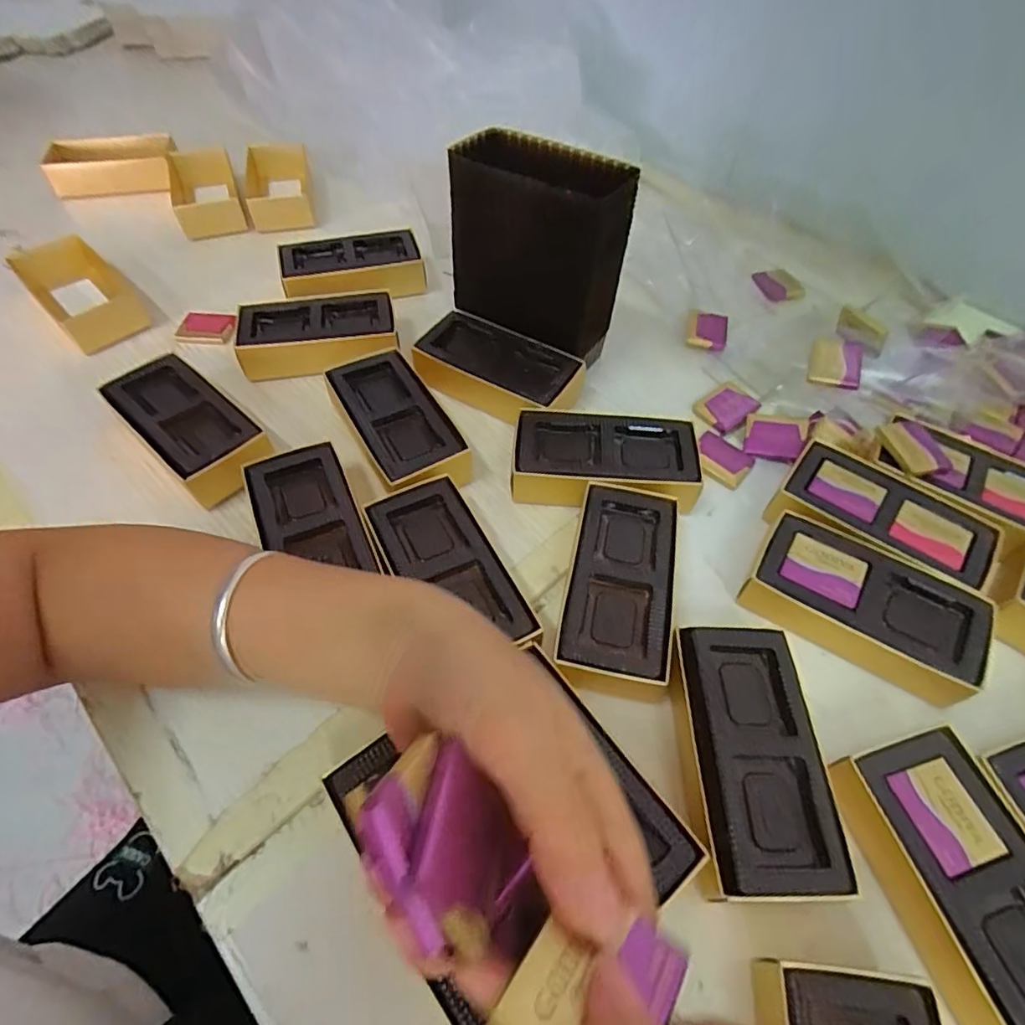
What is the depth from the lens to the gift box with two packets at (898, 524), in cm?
34.2
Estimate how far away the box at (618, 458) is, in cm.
36.7
